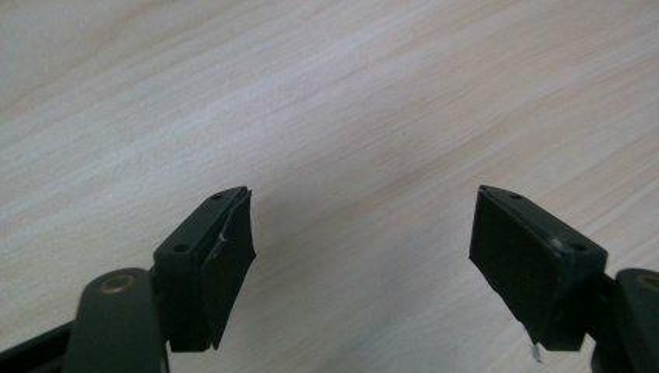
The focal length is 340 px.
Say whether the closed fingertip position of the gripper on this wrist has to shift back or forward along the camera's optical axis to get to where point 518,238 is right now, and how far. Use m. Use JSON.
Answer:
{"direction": "back", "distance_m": 0.036}

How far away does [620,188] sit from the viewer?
160mm

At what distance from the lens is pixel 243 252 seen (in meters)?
0.091

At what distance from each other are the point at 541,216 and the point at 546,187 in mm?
90

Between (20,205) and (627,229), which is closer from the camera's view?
(20,205)

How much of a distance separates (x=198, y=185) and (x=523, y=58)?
0.485 ft

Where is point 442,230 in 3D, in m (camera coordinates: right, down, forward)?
(0.047, 0.019, 0.142)

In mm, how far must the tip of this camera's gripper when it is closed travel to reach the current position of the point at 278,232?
34

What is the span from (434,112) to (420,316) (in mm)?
85

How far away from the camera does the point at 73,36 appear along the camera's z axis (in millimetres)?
114

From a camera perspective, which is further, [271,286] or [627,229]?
[627,229]

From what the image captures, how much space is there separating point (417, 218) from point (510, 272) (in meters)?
0.060

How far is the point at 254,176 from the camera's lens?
127 millimetres

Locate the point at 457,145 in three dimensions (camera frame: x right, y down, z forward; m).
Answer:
(0.054, -0.018, 0.143)

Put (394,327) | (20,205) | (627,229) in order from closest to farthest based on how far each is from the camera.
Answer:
(20,205)
(394,327)
(627,229)

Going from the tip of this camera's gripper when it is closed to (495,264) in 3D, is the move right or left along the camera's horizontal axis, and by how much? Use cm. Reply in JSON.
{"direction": "right", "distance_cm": 3.4}

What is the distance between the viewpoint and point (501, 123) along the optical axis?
14.7 cm

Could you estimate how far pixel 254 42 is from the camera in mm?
126

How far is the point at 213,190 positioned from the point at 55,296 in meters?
0.063

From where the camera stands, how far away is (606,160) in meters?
0.158

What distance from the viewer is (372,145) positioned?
136mm

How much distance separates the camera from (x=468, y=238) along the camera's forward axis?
0.475ft

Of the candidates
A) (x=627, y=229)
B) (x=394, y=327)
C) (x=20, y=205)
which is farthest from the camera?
(x=627, y=229)

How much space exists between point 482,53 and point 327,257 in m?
0.109

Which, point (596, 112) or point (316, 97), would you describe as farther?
point (596, 112)

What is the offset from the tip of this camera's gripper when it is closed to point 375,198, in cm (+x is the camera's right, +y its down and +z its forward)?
(0.9, -0.3, 2.3)

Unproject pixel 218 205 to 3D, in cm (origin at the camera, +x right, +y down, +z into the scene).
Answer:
(-2.8, 0.5, 8.4)
